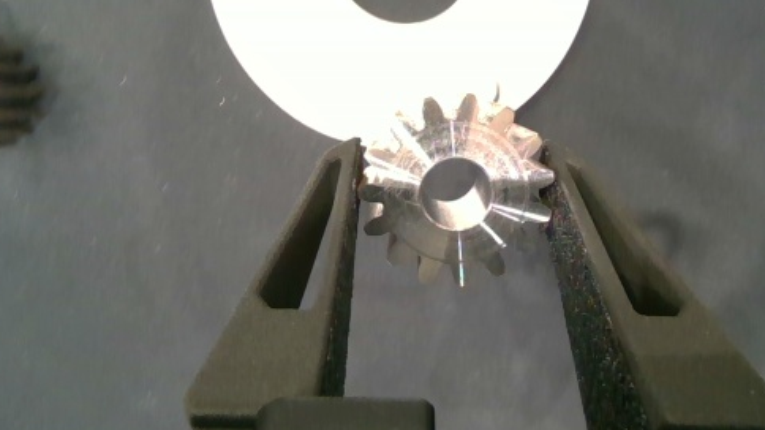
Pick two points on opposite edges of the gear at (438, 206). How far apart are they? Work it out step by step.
Real span: about 4.0 cm
Edge pixels: (389, 261), (514, 123)
Span in the image = sqrt((514 - 389)^2 + (261 - 123)^2) = 186 px
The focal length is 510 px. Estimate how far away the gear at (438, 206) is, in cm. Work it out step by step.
Depth = focal length * real span / span in the image = 510 * 4.0 / 186 = 11.0 cm
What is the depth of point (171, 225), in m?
0.199
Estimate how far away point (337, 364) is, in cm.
7.9
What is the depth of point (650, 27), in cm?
19.6
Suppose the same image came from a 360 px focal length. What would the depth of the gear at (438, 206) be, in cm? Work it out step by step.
Depth = focal length * real span / span in the image = 360 * 4.0 / 186 = 7.7 cm
